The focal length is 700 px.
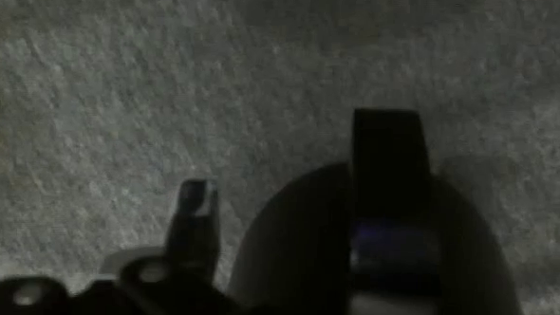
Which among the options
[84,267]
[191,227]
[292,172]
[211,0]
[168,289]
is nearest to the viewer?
[168,289]

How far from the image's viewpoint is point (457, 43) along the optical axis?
196 millimetres

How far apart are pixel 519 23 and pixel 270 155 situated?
8.4 centimetres

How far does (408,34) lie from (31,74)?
0.381 feet

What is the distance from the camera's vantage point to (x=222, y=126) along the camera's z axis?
0.717 feet

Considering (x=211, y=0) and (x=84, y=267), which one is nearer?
(x=211, y=0)

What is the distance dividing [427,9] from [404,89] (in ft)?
0.08

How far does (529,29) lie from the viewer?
19.2 centimetres

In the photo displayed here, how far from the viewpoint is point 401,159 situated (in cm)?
14.9

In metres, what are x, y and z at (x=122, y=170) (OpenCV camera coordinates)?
(-0.052, 0.004, 0.231)

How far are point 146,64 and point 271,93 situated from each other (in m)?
0.04

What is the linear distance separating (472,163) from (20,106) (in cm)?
14.4

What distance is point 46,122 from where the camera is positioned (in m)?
0.23

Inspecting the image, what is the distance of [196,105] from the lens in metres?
0.22

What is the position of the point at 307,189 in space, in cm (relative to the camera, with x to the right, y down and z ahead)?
(0.8, 1.0, 21.1)

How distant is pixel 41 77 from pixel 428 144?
0.400ft

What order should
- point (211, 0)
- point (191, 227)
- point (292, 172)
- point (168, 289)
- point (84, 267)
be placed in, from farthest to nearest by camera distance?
point (84, 267) > point (292, 172) > point (211, 0) > point (191, 227) > point (168, 289)

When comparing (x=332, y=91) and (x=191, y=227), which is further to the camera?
(x=332, y=91)

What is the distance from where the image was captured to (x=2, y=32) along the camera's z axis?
21.1 cm

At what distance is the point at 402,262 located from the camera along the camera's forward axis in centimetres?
13.0

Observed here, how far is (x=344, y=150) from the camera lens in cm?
21.7

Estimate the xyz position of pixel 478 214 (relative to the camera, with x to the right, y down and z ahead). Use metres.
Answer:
(0.061, 0.018, 0.215)
